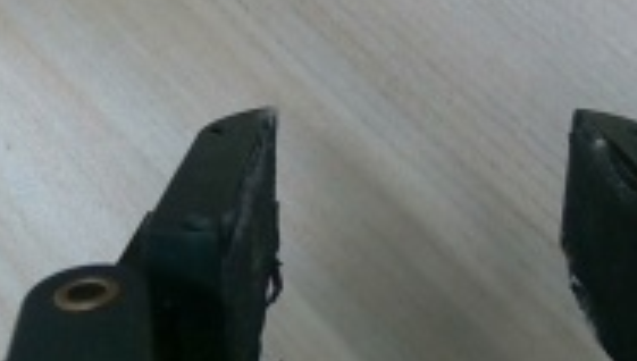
Which of these two is further from the camera: the point at (233, 287), the point at (485, 90)?

point at (485, 90)

I'm wondering how far the point at (516, 165) is from the point at (485, 90). (in centimeters)

1.4

camera to the point at (192, 52) distance pls
(in centimeters)

13.1

How far does the point at (73, 260) lie from the point of view of this shot (centimeters)?

12.9

Depth estimate for the point at (349, 63), please. (in centimeters)

12.8

